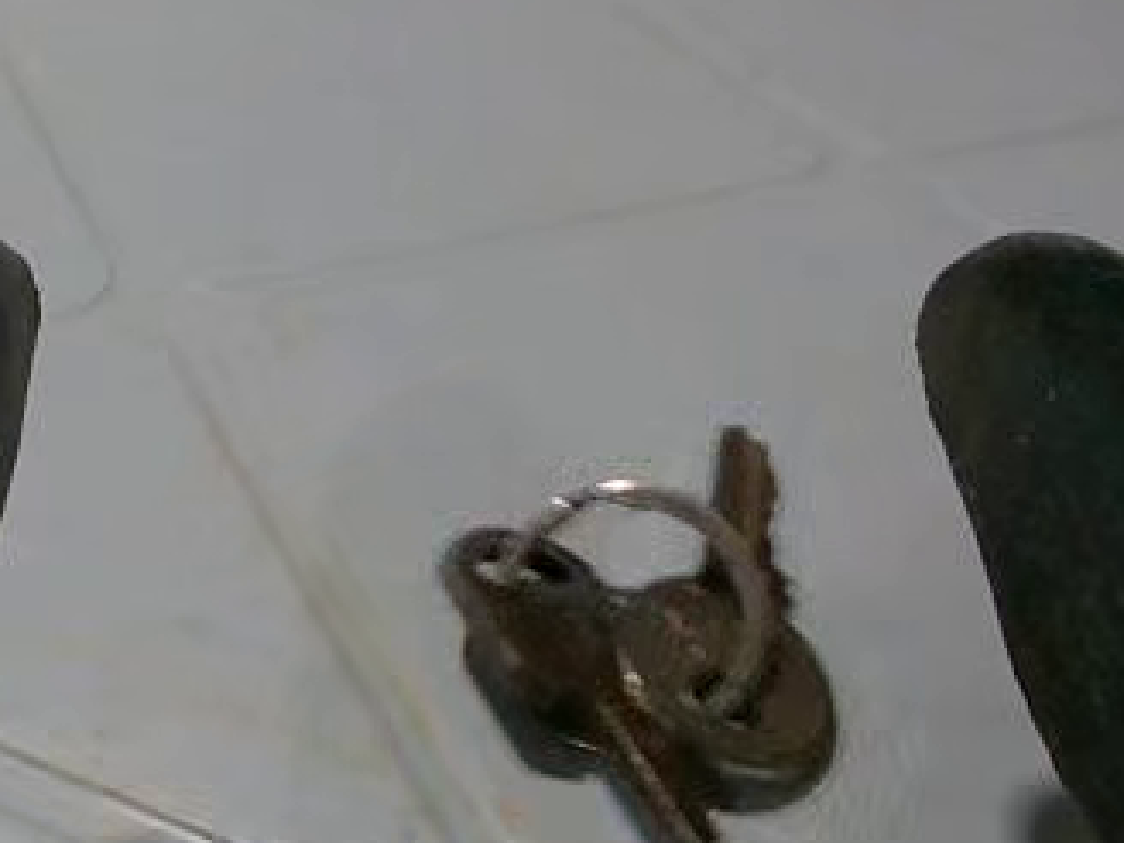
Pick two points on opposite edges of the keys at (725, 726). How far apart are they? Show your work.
Physical span ~ 2.8 cm
Endpoints: (547, 774), (832, 699)
Span in the image = sqrt((832 - 547)**2 + (774 - 699)**2) = 295 px
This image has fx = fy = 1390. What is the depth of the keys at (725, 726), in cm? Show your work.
Depth = focal length * physical span / span in the image = 1390 * 2.8 / 295 = 13.2 cm
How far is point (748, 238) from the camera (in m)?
0.20
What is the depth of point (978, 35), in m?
0.25
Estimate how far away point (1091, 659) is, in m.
0.08
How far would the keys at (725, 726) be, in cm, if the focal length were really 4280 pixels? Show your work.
Depth = focal length * physical span / span in the image = 4280 * 2.8 / 295 = 40.6 cm
